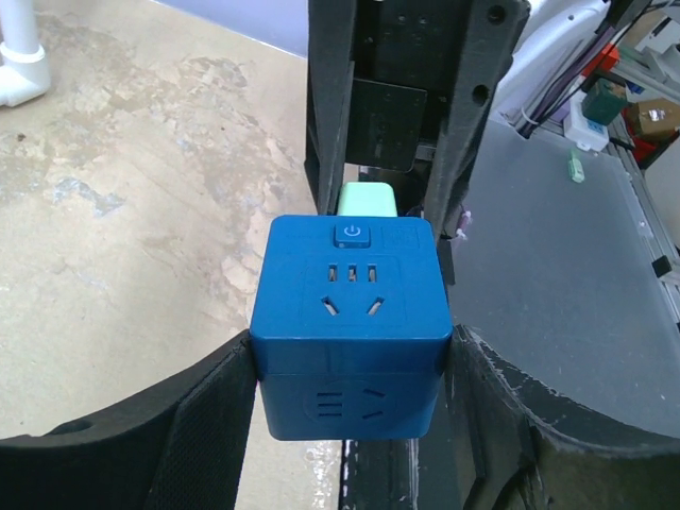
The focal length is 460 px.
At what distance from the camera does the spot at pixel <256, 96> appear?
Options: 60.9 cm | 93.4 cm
60.9 cm
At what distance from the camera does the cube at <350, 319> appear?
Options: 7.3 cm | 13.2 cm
13.2 cm
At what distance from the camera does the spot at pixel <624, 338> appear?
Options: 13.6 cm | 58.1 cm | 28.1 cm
58.1 cm
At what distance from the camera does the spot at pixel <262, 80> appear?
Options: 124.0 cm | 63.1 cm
63.1 cm
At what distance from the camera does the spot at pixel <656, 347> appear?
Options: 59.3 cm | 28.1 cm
59.3 cm
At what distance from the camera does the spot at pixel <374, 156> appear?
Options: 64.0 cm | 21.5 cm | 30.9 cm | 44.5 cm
21.5 cm
